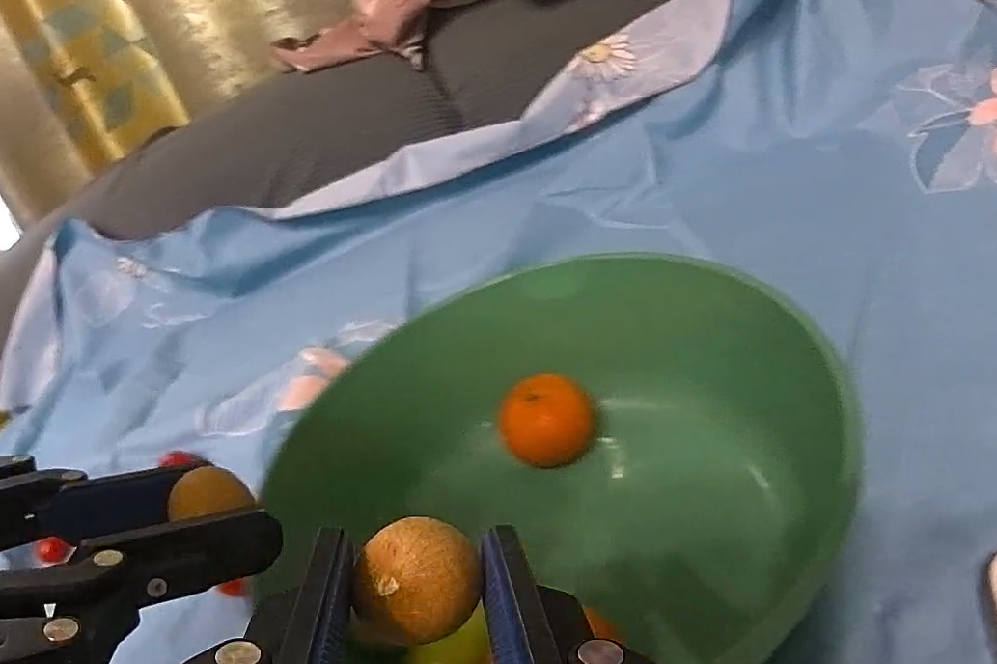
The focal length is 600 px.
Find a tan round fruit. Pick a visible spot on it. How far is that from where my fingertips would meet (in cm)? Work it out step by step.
Where the fingertips would meet: at (422, 553), depth ~ 12.9 cm
Tan round fruit: at (418, 570), depth ~ 10.7 cm
Forward = object depth - fingertip depth = 10.7 - 12.9 = -2.2 cm
Right of the fingertips ~ -0.1 cm
Down from the fingertips ~ -0.3 cm
Total distance = sqrt(forward**2 + right**2 + down**2) = sqrt((-2.2)**2 + (-0.1)**2 + (-0.3)**2) = 2.2 cm
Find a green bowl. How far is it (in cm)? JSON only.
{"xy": [702, 522], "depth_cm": 20.5}
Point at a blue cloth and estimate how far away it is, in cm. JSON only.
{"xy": [857, 135], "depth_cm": 36.5}
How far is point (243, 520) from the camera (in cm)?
14.2
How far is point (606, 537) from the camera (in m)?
0.226
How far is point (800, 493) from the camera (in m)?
0.170
